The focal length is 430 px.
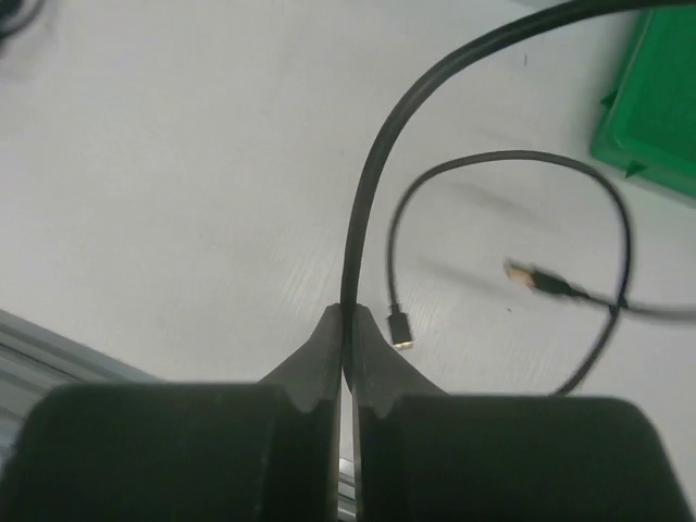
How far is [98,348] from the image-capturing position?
39.6 cm

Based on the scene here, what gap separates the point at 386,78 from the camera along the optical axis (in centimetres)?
43.1

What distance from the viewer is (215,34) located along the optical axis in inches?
16.92

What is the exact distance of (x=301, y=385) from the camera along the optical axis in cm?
7.9

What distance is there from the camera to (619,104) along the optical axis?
0.36 meters

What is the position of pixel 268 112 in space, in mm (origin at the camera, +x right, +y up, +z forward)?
(-86, 147, 423)

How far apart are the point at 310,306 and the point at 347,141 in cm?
16.4

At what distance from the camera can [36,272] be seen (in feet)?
1.31

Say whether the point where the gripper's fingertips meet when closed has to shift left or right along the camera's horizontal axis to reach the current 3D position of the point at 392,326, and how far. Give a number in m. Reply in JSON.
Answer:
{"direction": "right", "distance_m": 0.036}

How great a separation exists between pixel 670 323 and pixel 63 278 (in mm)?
586

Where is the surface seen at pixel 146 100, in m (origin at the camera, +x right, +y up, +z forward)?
(-0.206, 0.158, 0.420)

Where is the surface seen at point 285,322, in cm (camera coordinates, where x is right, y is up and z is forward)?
(-6.5, -5.7, 40.3)

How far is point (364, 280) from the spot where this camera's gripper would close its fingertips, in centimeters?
26.0

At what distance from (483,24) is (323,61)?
0.557 ft

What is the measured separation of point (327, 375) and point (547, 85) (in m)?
0.45

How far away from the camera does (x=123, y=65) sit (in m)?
0.42

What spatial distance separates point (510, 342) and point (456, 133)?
0.21 metres

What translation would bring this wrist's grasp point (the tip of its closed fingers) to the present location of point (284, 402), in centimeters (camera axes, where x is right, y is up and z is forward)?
(-0.5, 0.6, -11.3)

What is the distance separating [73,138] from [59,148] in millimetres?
16

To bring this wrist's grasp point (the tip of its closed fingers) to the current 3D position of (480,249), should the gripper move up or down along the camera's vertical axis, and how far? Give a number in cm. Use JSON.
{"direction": "up", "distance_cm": 2.9}

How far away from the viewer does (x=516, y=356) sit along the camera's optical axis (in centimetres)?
40.8

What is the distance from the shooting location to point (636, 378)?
1.347 feet
